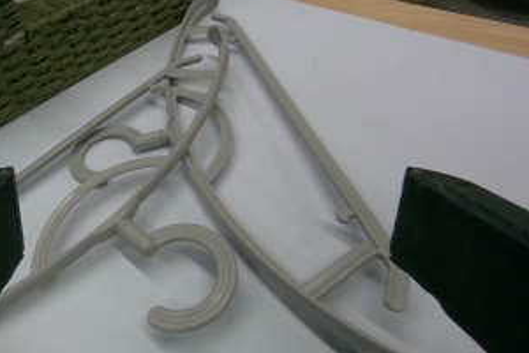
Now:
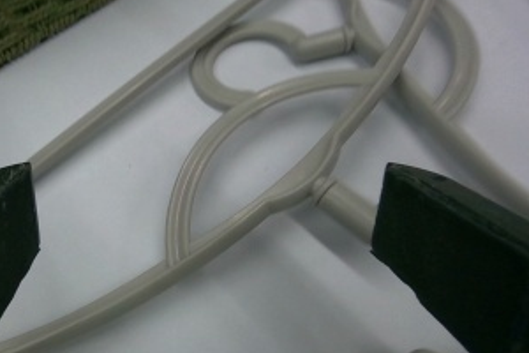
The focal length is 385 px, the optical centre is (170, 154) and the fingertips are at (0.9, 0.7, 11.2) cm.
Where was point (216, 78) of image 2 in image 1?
[84, 163]
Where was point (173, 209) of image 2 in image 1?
[39, 244]
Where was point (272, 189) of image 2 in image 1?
[97, 228]
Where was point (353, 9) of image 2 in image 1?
[170, 116]
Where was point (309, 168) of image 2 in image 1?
[119, 214]
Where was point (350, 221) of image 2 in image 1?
[136, 245]
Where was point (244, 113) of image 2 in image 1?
[92, 183]
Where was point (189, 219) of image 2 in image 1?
[48, 250]
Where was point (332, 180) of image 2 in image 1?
[129, 220]
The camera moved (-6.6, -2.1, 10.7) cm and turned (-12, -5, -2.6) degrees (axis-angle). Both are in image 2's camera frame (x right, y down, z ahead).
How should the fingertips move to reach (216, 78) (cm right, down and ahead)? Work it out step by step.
In image 1: (84, 163)
Lens distortion: small
Without the rotation = (84, 163) rotated by (12, 5, 2.6) degrees = (119, 79)
Parallax in x = 119 − 216 = -97 px
Pixels from centre = 119 − 170 = -51 px
Depth = (focal length × move right − pixels from centre × move ahead) ÷ parallax = (385 × (-6.6) − (-51) × 10.7) ÷ (-97) = (-2541 − (-545.7)) ÷ (-97) = -1995.3 ÷ (-97) = 20.6 cm
Right of the camera = (x − centre x) × depth ÷ focal length = (216 − 170) × 20.6 ÷ 385 = 2.5 cm
Down from the camera = (y − centre y) × depth ÷ focal length = (78 − 154) × 20.6 ÷ 385 = -4.1 cm
Offset = (right, down, depth) − fingertips = (2.5, -4.1, 20.6) − (0.9, 0.7, 11.2) = (1.6, -4.8, 9.4) cm
Would closing now pinch that exact spot? no
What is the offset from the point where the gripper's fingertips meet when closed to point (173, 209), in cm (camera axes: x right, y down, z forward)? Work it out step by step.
In image 1: (39, 244)
Lens distortion: small
Without the rotation = (39, 244) rotated by (12, 5, 2.6) degrees = (76, 156)
Parallax in x = 76 − 173 = -97 px
Pixels from centre = 76 − 170 = -94 px
Depth = (focal length × move right − pixels from centre × move ahead) ÷ parallax = (385 × (-6.6) − (-94) × 10.7) ÷ (-97) = (-2541 − (-1005.8)) ÷ (-97) = -1535.2 ÷ (-97) = 15.8 cm
Right of the camera = (x − centre x) × depth ÷ focal length = (173 − 170) × 15.8 ÷ 385 = 0.1 cm
Down from the camera = (y − centre y) × depth ÷ focal length = (209 − 154) × 15.8 ÷ 385 = 2.3 cm
Offset = (right, down, depth) − fingertips = (0.1, 2.3, 15.8) − (0.9, 0.7, 11.2) = (-0.8, 1.6, 4.6) cm
Would closing now pinch that exact spot? no
